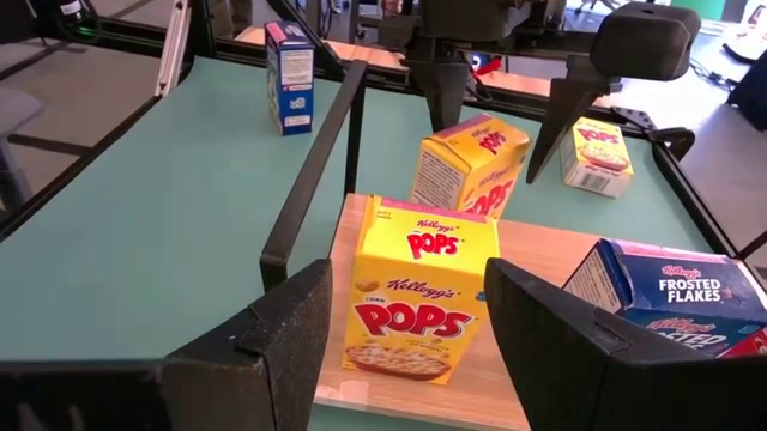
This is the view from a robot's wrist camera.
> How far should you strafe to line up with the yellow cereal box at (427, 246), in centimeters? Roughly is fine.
Maybe 1 centimeter to the right.
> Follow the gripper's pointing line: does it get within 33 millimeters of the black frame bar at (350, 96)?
No.
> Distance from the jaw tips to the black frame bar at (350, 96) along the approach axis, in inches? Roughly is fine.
7 inches.
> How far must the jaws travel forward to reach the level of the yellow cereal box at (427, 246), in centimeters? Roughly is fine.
About 7 centimeters, forward only.
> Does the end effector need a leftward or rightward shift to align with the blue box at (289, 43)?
Left, I think.
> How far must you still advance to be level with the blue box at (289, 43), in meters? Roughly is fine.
0.38 meters.
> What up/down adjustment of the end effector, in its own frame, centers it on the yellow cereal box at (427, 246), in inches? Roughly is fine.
It's 1 inch down.
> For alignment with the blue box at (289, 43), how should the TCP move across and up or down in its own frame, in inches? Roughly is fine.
The gripper should go 5 inches to the left and 3 inches up.
